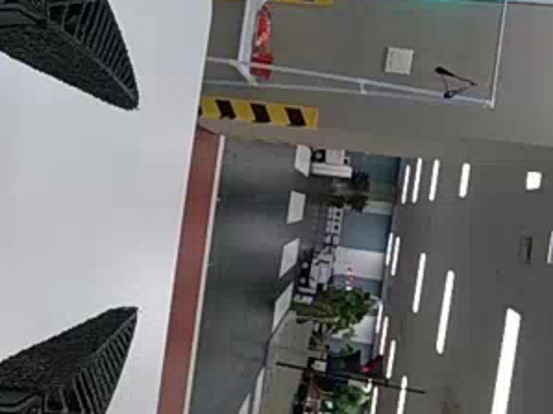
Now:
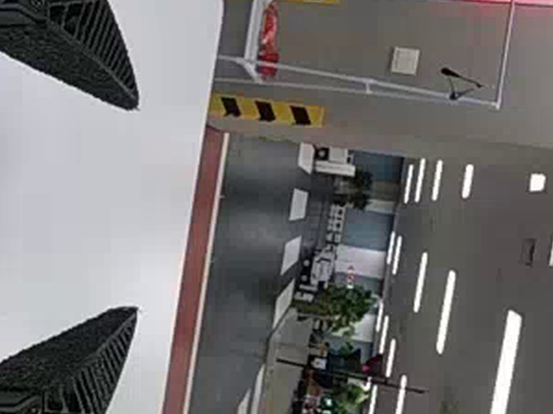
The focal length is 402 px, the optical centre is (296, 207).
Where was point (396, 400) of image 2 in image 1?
[397, 401]
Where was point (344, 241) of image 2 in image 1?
[343, 243]
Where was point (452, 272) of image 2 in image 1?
[450, 272]
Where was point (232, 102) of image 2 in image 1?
[226, 104]
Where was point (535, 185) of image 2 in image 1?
[531, 183]
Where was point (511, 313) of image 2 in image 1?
[510, 312]
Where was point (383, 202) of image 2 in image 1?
[381, 203]
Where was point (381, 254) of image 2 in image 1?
[380, 255]
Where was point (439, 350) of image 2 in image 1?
[439, 350]
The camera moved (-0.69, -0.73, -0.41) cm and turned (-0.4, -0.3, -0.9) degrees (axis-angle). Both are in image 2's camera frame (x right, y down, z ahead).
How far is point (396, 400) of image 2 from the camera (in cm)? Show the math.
Same point in image 1: (397, 401)
Lens distortion: small
Corrected for the turn = (397, 401) rotated by (0.4, 0.3, 0.9) degrees = (396, 399)
Parallax in y = 399 - 400 = -1 px, too small to triangulate
Depth by eye: about 817.3 cm
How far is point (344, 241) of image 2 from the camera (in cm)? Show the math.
Same point in image 1: (343, 243)
Lens distortion: small
Corrected for the turn = (343, 243) rotated by (0.4, 0.3, 0.9) degrees = (345, 241)
Parallax in x = 345 - 344 = 1 px, too small to triangulate
Depth by eye: about 1381.3 cm
